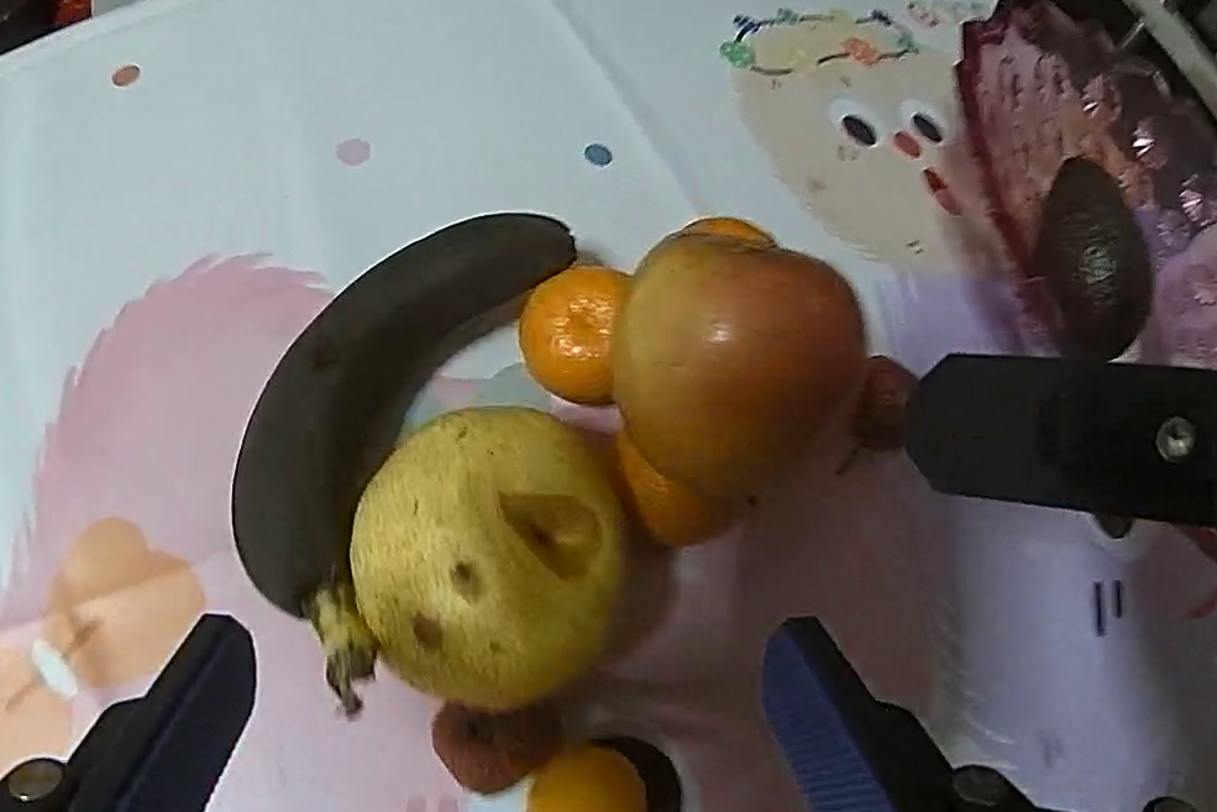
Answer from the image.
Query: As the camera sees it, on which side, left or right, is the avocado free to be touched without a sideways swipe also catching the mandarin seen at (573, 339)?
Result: Right
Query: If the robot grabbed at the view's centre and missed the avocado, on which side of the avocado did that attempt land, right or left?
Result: Left
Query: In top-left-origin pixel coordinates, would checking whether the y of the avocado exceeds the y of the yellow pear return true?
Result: No
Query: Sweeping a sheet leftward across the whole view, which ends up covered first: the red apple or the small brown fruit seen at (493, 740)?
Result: The red apple
